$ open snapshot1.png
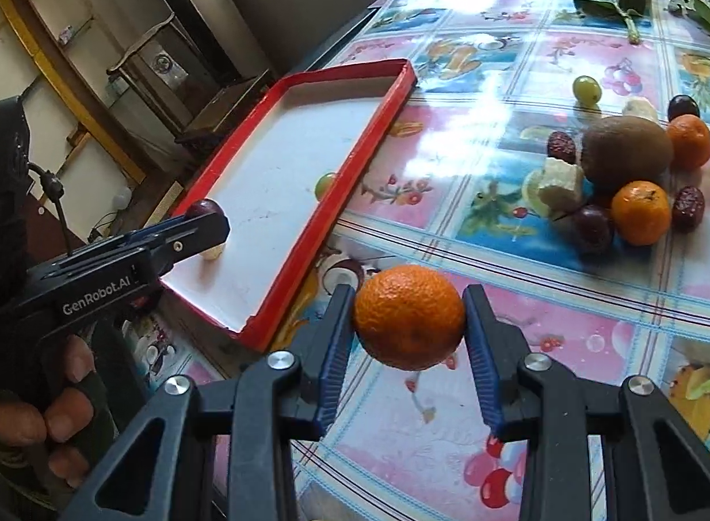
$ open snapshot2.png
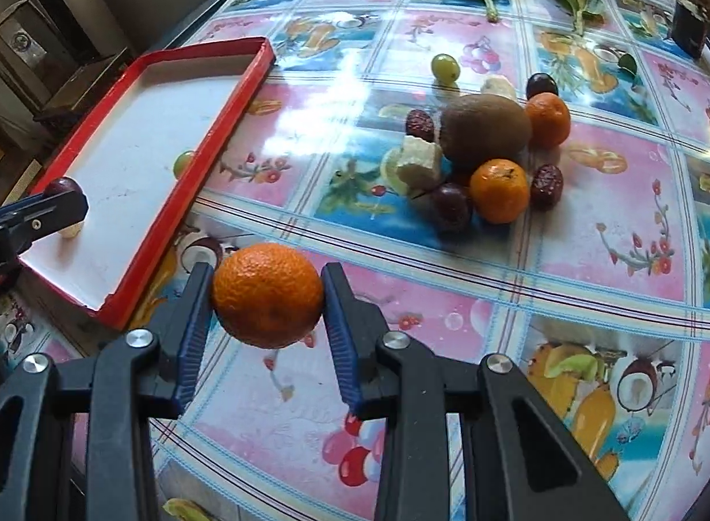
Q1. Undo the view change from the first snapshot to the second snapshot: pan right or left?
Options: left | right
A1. left

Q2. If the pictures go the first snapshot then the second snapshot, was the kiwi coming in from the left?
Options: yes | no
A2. no

